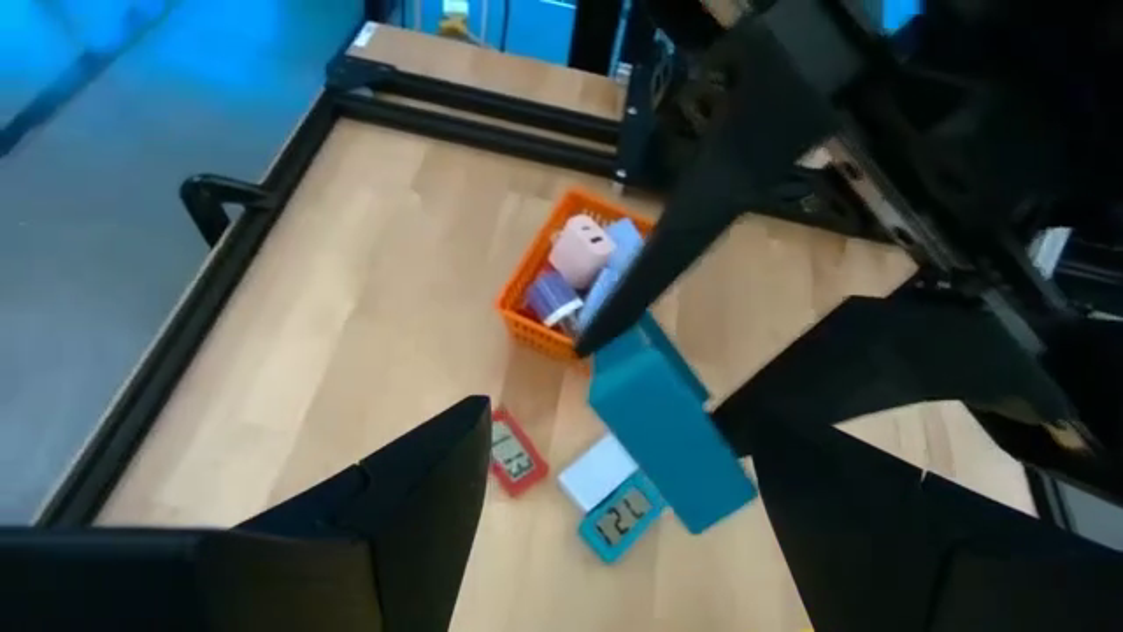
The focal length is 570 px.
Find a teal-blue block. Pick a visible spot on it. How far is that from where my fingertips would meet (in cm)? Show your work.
Where the fingertips would meet: at (619, 421), depth ≈ 11.0 cm
Teal-blue block: at (644, 388), depth ≈ 10.4 cm
Forward = object depth − fingertip depth = 10.4 − 11.0 = -0.6 cm
Right of the fingertips ≈ 0.4 cm
Down from the fingertips ≈ -0.7 cm
Total distance = √(forward² + right² + down²) = √((-0.6)² + 0.4² + (-0.7)²) = 1.0 cm
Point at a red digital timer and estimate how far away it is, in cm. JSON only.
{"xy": [520, 467], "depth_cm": 42.5}
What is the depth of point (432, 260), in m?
0.528
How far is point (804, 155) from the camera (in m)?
0.116
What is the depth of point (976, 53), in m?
0.109
